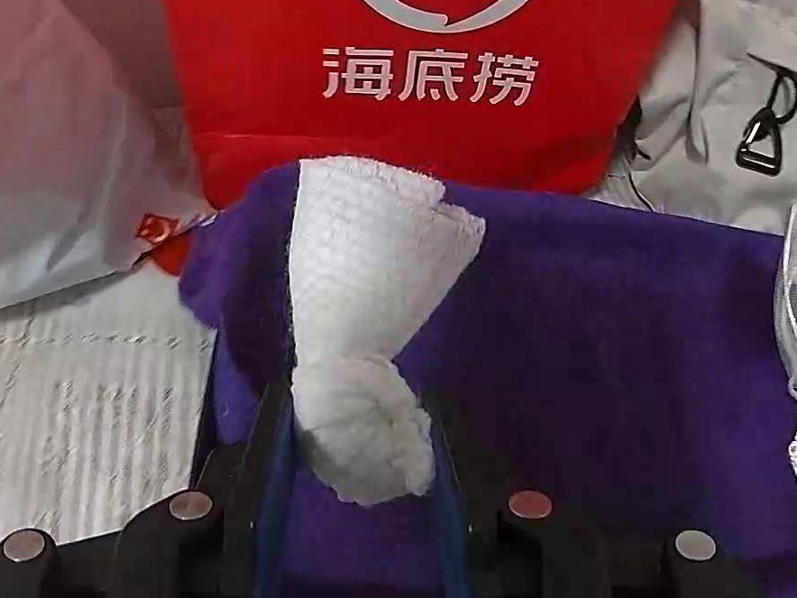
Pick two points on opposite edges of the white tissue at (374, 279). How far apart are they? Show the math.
Physical size: about 7.3 cm
Edge pixels: (331, 486), (398, 168)
Apparent size = sqrt((398 - 331)^2 + (486 - 168)^2) = 325 px
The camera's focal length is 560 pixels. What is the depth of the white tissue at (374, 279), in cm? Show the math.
Depth = focal length * physical size / apparent size = 560 * 7.3 / 325 = 12.6 cm
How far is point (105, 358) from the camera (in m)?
0.238
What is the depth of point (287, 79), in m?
0.235
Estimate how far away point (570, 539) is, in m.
0.070
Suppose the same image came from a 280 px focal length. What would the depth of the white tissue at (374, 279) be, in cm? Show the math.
Depth = focal length * physical size / apparent size = 280 * 7.3 / 325 = 6.3 cm
